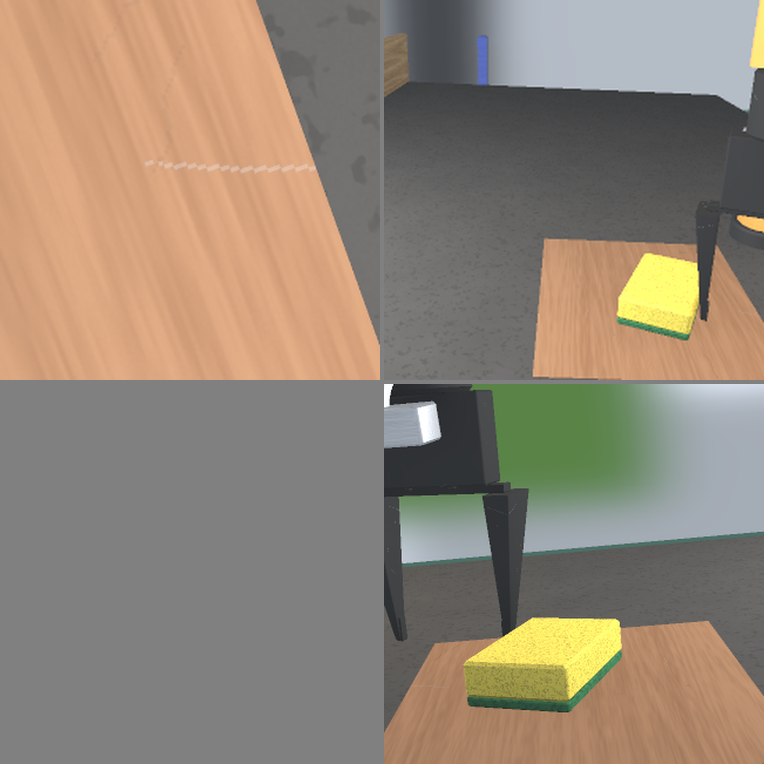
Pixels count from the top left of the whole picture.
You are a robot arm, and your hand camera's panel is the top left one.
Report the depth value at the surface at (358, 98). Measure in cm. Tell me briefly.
Approximately 15.5 cm.
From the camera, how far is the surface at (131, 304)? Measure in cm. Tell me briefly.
16.0 cm from the camera.
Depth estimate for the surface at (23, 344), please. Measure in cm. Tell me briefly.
16.2 cm or so.
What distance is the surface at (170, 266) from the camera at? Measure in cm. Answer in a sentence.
The depth is 15.9 cm.
